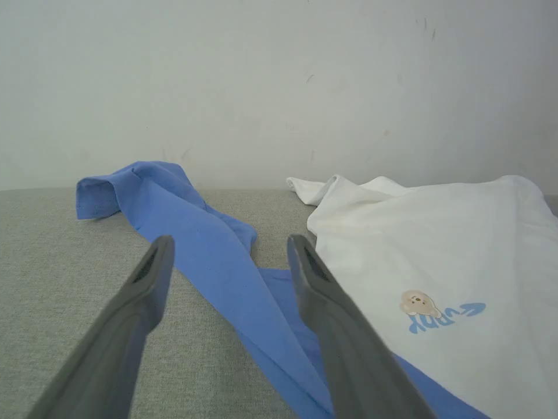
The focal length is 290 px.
[request] Where along the depth axis is the wall at [220, 87], counting from the camera in centimeters? Just the number.
[reply] 44.4
[request] What's the depth to pixel [220, 382] in centimeters? Just the number.
[reply] 16.0
[request] What's the distance from my viewpoint to pixel [397, 335] in centimeters? Just the number.
[reply] 19.9
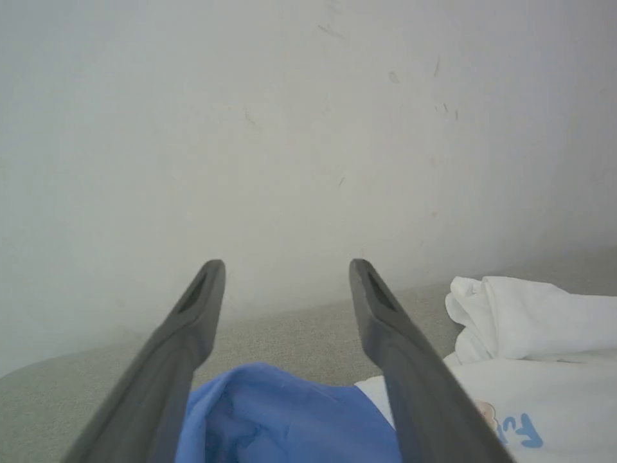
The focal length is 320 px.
[request] Where along the depth axis is the shirt at [583, 386], counting from the camera in centimeters? Just the number.
[reply] 22.6
[request] What's the depth to pixel [249, 309] in centimeters? Just the number.
[reply] 55.0
[request] What's the distance from my viewpoint to pixel [148, 150] in centimeters? Just the number.
[reply] 42.3
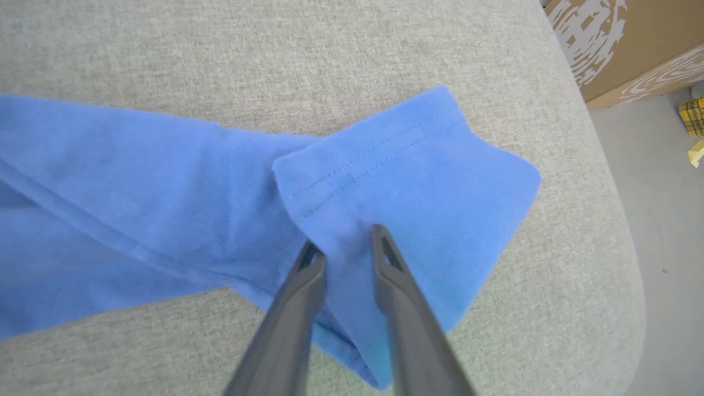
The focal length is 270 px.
[request] Where along the depth axis is the folded-over sleeve cuff at [428, 165], counting from the camera in centimeters? Just the number.
[reply] 11.8
[request] What's the depth to the cardboard box at [632, 43] in centimeters? Just the number.
[reply] 44.8
[request] What's the distance from my viewpoint to pixel [417, 56] in centimeters? Just the number.
[reply] 13.8
